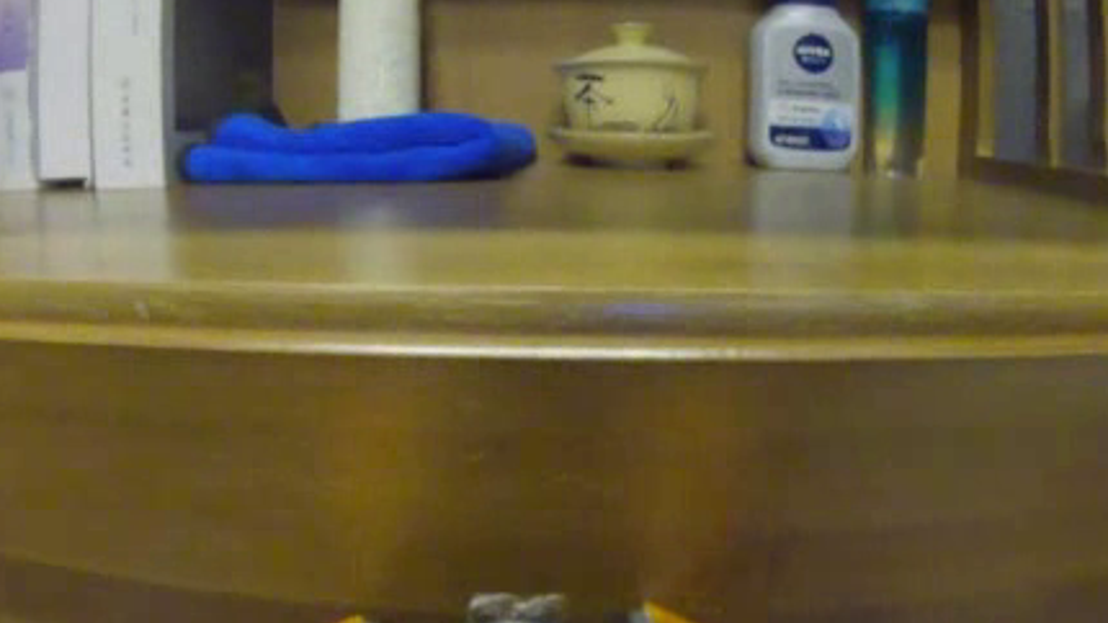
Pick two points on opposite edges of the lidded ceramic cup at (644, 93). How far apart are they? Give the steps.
Actual size ≈ 8.6 cm
Edges: (557, 93), (702, 93)
Apparent size = 702 − 557 = 145 px
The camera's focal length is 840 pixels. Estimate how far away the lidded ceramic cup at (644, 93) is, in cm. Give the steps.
Distance = focal length × actual size / apparent size = 840 × 8.6 / 145 = 49.8 cm
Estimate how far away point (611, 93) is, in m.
0.469
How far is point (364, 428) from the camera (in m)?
0.139
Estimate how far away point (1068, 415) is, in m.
0.133
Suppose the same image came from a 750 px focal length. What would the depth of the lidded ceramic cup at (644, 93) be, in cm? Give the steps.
Distance = focal length × actual size / apparent size = 750 × 8.6 / 145 = 44.5 cm
